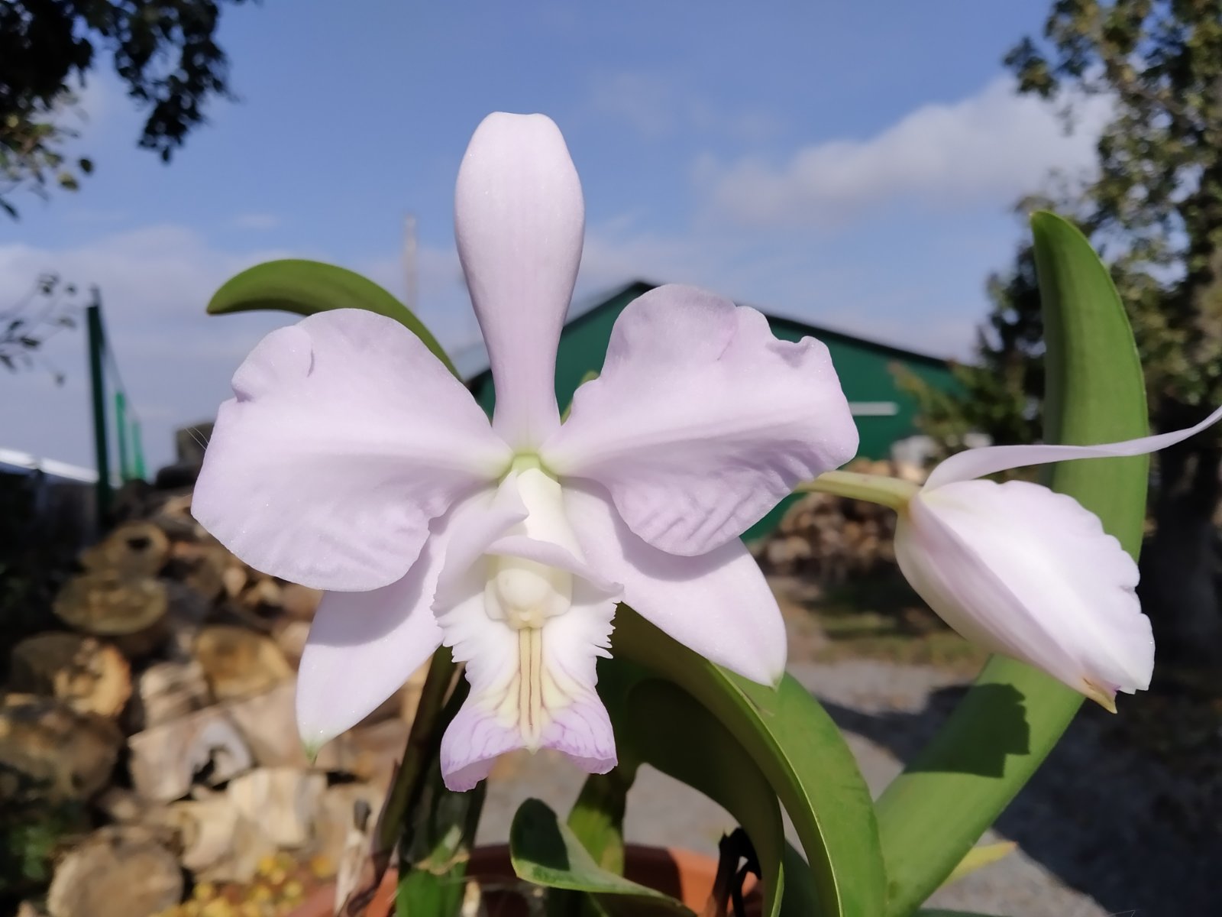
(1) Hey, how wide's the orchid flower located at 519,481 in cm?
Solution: My estimate is 13.2cm.
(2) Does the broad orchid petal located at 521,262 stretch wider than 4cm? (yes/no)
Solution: no
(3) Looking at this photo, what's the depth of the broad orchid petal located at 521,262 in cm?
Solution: Somewhere near 23.6cm.
